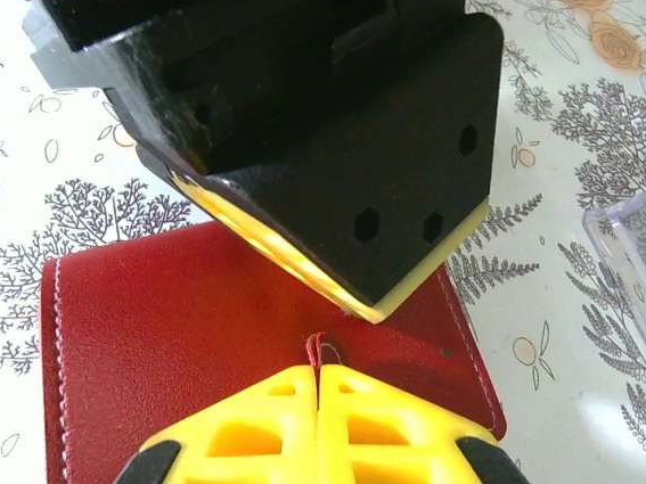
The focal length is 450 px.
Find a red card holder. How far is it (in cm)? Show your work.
Position in the image: (162, 323)
Edge pixels: (43, 373), (463, 315)
Size in the image = sqrt((463 - 43)^2 + (373 - 315)^2) = 424 px
Physical size ≈ 10.2 cm
Distance from the camera = focal length * physical size / size in the image = 450 * 10.2 / 424 = 10.8 cm
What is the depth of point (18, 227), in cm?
12.5
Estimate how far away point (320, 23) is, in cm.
6.3
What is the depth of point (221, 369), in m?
0.10
